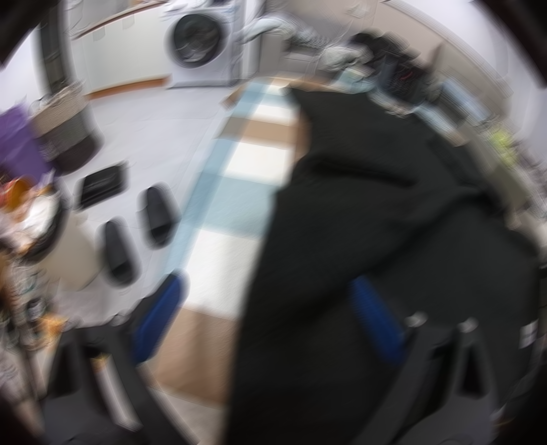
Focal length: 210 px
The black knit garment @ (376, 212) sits 6.4 in from the camera.
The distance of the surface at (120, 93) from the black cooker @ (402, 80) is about 92.2 in.
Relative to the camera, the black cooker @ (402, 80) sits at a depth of 25.7 in.
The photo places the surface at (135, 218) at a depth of 27.7 in.
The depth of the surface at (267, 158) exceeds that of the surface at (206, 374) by 4.7 in.
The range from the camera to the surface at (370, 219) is 6.1 in.
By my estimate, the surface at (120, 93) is 59.0 in from the camera.
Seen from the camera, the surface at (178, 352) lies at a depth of 4.0 in.
